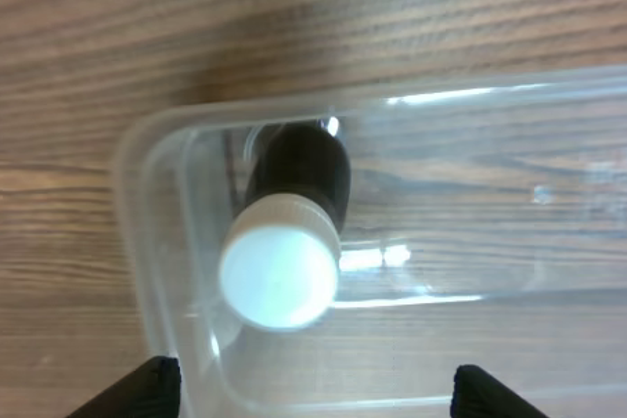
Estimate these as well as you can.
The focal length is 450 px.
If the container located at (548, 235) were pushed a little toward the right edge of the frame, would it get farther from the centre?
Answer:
Yes.
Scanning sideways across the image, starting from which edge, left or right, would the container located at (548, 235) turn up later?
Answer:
Left.
